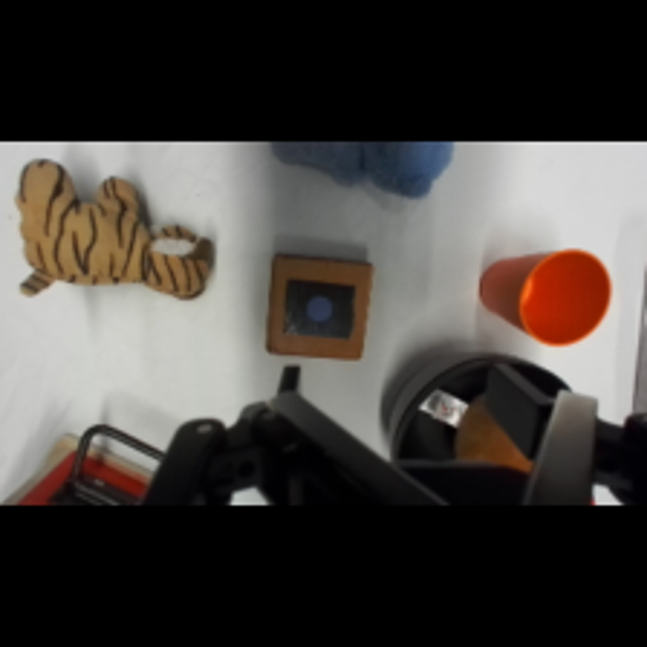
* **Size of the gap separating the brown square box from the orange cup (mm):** 118 millimetres
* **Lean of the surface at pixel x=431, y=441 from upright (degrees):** 88°
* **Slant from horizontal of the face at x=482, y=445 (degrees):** 64°
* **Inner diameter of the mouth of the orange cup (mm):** 72 millimetres
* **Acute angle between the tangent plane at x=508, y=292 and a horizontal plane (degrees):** 82°
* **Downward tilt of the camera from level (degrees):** 77°
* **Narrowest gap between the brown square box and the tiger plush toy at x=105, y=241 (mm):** 53 millimetres
